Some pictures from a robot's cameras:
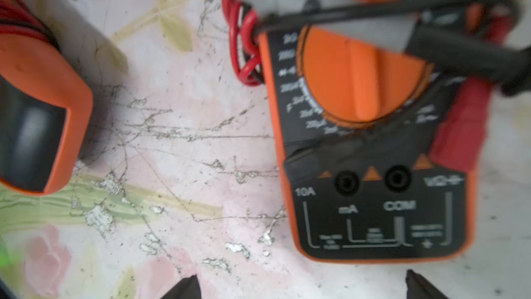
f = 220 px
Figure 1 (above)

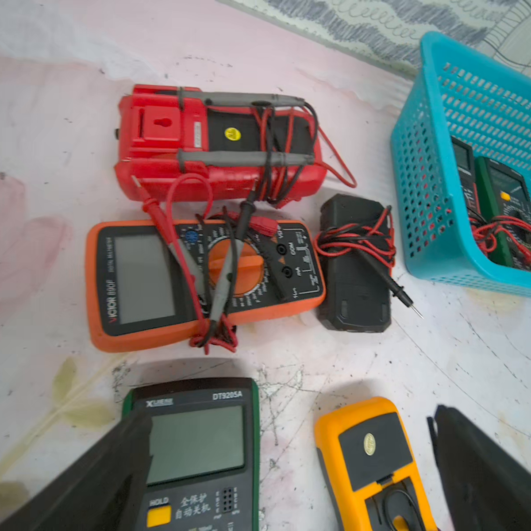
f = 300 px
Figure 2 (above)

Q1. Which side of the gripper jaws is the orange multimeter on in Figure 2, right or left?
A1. Right

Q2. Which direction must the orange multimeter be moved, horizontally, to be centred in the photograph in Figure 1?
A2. Right

